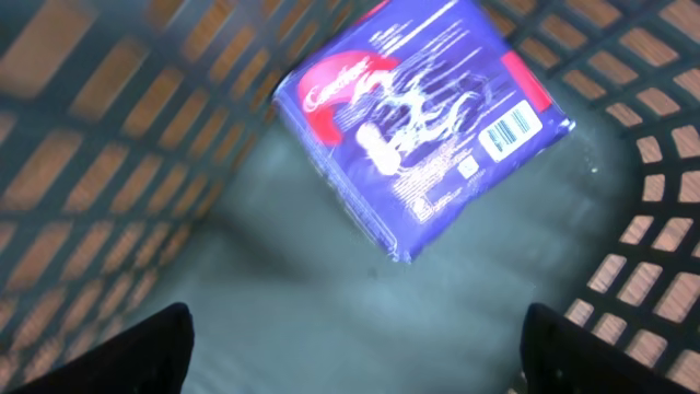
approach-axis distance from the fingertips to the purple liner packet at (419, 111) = 12.1 centimetres
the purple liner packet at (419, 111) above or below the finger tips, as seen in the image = above
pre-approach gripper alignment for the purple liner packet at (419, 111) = 3.7 centimetres to the right and 3.0 centimetres up
